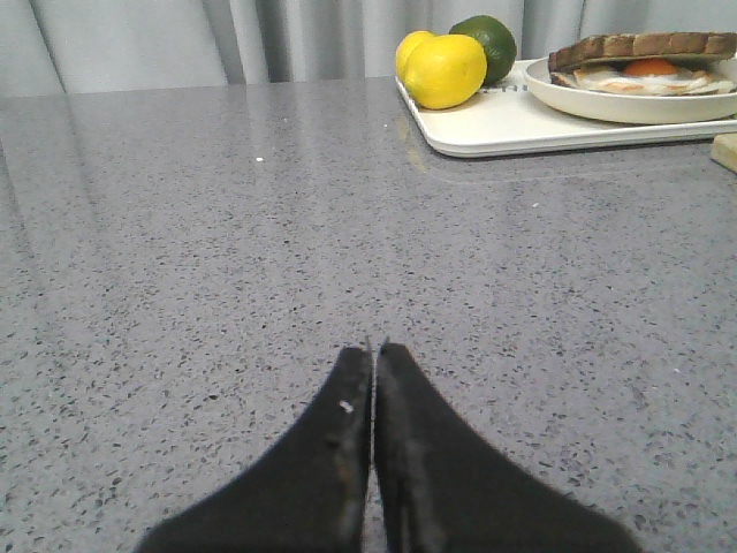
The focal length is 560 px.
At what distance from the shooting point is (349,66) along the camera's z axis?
27.82 inches

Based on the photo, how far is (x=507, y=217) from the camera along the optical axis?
321 mm

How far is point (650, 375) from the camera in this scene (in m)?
0.205

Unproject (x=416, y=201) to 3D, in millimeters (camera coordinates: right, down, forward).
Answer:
(29, -31, 350)

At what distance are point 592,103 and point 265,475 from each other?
440mm

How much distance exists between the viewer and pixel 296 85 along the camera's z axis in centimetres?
65.4

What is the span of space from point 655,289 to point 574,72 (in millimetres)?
320

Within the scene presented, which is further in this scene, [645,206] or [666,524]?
[645,206]

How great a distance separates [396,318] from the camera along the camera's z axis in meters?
0.243

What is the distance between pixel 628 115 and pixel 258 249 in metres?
0.307

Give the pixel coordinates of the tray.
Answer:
[495, 131]

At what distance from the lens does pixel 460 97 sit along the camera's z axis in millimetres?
509

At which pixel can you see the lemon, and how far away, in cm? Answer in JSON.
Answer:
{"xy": [443, 70], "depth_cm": 49.3}

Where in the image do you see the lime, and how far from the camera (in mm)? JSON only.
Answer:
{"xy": [491, 40], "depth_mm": 556}

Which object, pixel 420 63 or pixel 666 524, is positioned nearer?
pixel 666 524

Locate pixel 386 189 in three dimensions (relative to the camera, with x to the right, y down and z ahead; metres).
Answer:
(0.011, -0.040, 0.370)

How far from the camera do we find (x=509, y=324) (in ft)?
0.767

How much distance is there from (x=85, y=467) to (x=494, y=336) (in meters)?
0.152

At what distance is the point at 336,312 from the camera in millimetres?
250

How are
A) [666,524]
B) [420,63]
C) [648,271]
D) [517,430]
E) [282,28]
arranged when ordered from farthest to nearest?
[282,28], [420,63], [648,271], [517,430], [666,524]
